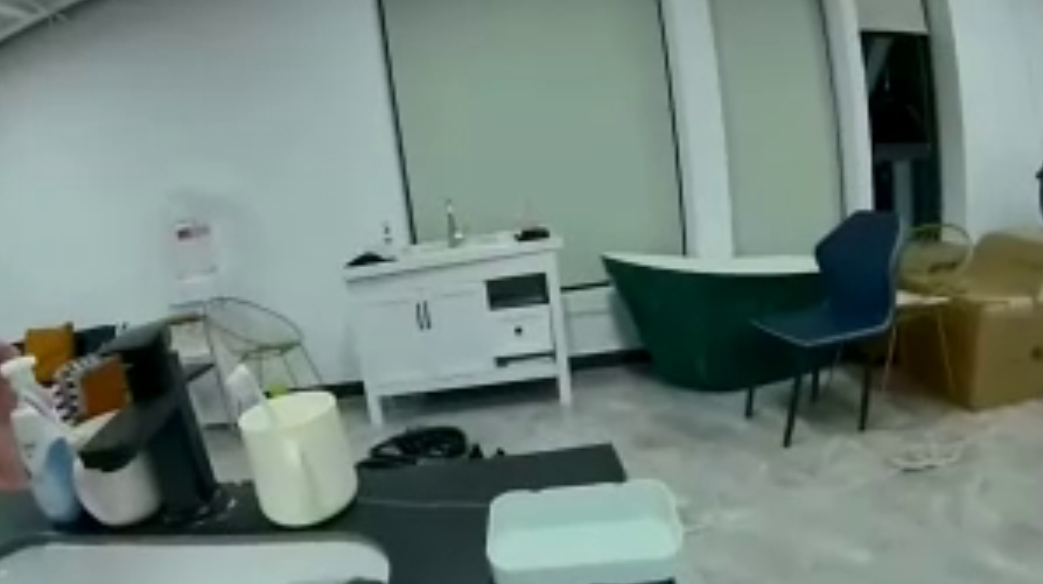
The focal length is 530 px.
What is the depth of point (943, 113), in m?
2.69
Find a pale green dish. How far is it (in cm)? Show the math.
Pixel: (586, 540)
Endpoints: (484, 547), (679, 530)
Span in the image = √((679 - 484)² + (547 - 530)²) = 196 px
True span ≈ 13.0 cm
Depth = focal length · true span / span in the image = 530 · 13.0 / 196 = 35.2 cm
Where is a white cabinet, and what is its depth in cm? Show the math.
Pixel: (467, 319)
Endpoints: (352, 336), (564, 312)
Span in the image = √((564 - 352)² + (336 - 312)²) = 213 px
True span ≈ 100.3 cm
Depth = focal length · true span / span in the image = 530 · 100.3 / 213 = 249.6 cm
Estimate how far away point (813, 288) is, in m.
2.02
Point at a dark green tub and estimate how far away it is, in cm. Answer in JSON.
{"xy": [712, 298], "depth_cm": 215.7}
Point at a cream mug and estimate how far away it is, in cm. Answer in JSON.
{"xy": [299, 459], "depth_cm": 38.3}
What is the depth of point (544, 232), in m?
2.47
